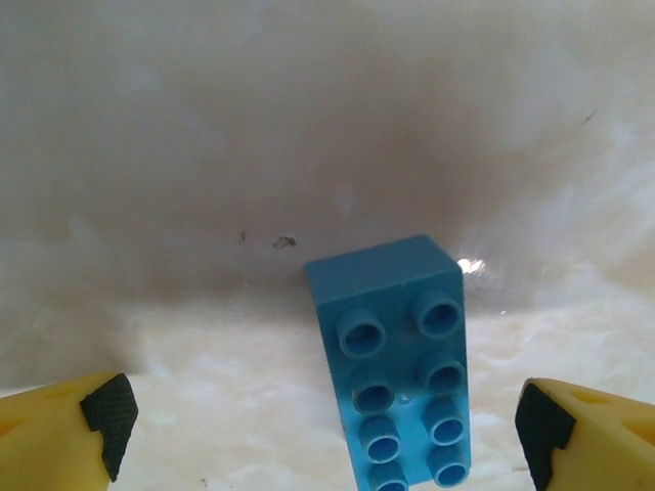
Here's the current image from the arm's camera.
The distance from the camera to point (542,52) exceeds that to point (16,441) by 0.025 meters.
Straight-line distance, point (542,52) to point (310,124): 0.053 meters.
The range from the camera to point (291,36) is 0.078 meters.
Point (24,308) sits 0.092 meters from the camera.
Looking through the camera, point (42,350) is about 0.096 meters away.
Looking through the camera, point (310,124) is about 0.085 meters away.
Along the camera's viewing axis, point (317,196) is 0.092 meters out.
